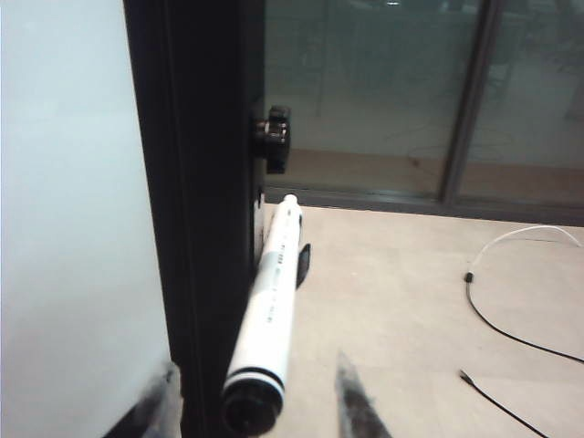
the surface at (354, 191) vs the surface at (466, 339) nearer camera: The surface at (466, 339)
the surface at (196, 71)/the surface at (382, 382) farther from lens: The surface at (382, 382)
camera depth of the surface at (374, 170): 1.90m
depth at the surface at (549, 118): 1.73m
the surface at (568, 276) z distance from camera: 1.64m
the surface at (549, 118)–the surface at (196, 71) distance: 1.98m
3D dist the surface at (466, 339) to the surface at (382, 382): 0.34m
